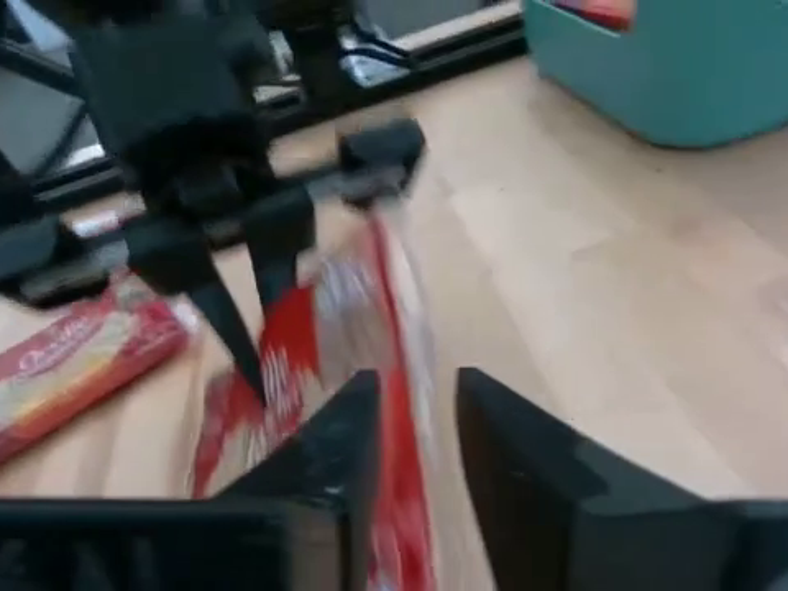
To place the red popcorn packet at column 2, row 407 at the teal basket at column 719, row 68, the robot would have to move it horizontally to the right in the image.
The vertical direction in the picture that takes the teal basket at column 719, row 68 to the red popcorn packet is down.
